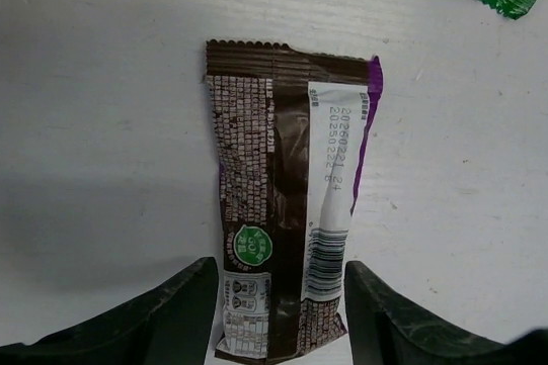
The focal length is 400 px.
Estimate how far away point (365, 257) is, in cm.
18.3
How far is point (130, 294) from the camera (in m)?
0.163
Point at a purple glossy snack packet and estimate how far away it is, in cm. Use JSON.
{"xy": [295, 111], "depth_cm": 13.6}
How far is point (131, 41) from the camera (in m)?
0.126
